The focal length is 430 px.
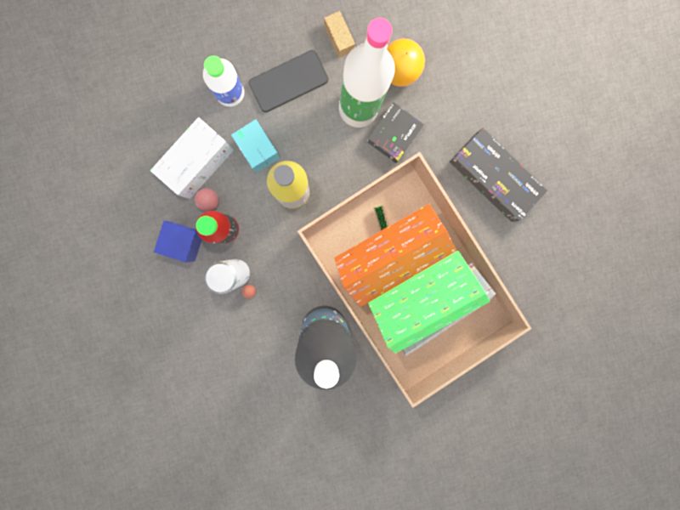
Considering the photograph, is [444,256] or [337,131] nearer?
[444,256]

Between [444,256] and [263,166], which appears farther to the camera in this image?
[263,166]

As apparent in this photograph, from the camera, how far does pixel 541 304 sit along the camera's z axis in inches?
33.87

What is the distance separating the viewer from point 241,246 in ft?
2.73

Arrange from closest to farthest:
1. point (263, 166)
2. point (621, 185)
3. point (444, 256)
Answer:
point (444, 256), point (263, 166), point (621, 185)

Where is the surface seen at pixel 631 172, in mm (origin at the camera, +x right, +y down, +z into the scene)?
(585, -165, 863)

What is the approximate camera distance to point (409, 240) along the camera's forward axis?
2.372 feet

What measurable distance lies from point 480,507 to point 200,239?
76.8cm

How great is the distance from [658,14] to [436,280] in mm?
719

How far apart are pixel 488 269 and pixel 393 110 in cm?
34.8

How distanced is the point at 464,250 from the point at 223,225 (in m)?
0.46

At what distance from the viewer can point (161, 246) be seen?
76.5 centimetres

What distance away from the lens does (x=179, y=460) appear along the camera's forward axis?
2.736 ft

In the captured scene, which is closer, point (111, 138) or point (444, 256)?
point (444, 256)

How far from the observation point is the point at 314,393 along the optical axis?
843 millimetres

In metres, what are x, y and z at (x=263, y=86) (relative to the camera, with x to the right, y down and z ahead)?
(-0.145, -0.322, 0.818)

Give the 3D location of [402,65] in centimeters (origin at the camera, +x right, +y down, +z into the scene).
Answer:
(11.2, -33.9, 76.7)

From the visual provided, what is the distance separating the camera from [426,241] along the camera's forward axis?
0.70 m

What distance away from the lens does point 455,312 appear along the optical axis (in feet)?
2.27

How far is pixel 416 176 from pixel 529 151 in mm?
233

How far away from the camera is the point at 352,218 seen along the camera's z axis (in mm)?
836

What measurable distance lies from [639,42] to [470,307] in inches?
26.04

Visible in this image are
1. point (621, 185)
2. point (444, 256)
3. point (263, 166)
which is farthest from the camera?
point (621, 185)
